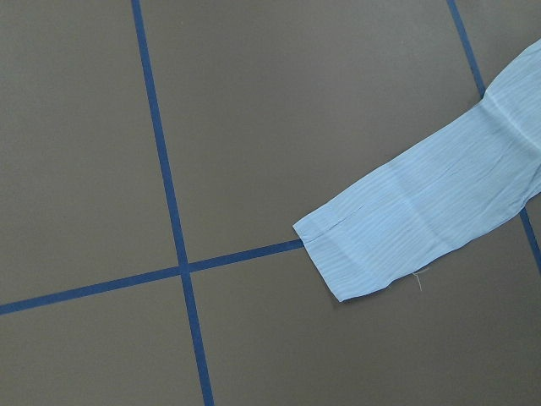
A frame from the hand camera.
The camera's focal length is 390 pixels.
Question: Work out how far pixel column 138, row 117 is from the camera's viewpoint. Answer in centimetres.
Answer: around 46.1 centimeters

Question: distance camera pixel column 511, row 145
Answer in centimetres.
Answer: around 48.0 centimeters

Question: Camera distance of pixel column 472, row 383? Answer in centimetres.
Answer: around 42.7 centimeters

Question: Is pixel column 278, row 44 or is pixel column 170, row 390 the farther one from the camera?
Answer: pixel column 278, row 44

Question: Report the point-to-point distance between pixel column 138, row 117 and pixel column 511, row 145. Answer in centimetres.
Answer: around 45.1 centimeters

